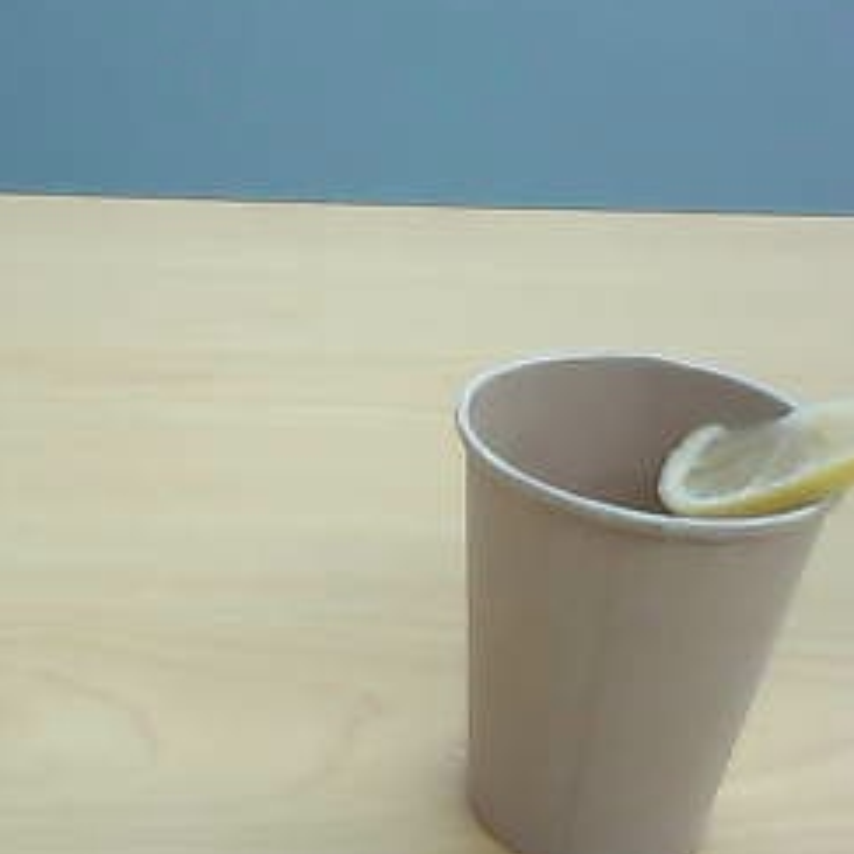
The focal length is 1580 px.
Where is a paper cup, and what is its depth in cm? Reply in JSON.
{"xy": [624, 617], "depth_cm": 29.6}
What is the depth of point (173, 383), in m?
0.549
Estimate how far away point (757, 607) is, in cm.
30.1
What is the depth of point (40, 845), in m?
0.339
